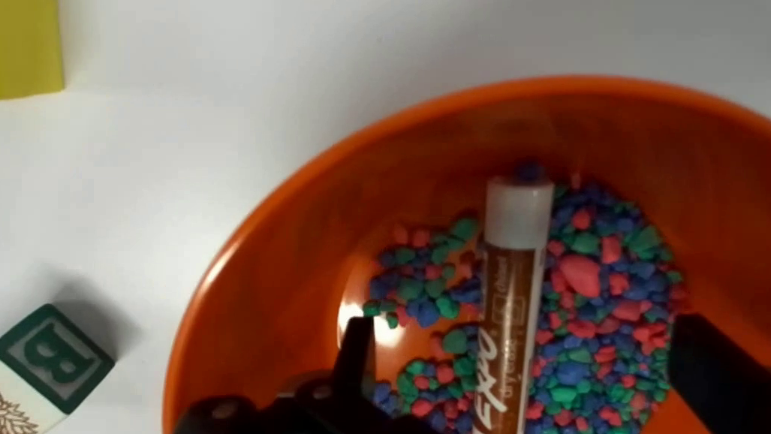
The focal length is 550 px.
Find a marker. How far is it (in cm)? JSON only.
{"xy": [509, 317], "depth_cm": 16.0}
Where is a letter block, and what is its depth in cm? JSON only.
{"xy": [25, 384], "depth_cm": 16.1}
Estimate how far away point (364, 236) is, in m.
0.171
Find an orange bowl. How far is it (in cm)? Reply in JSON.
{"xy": [726, 175], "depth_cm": 11.7}
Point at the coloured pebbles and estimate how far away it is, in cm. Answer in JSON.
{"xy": [598, 340], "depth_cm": 18.4}
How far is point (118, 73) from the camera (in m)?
0.156
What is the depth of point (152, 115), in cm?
16.1
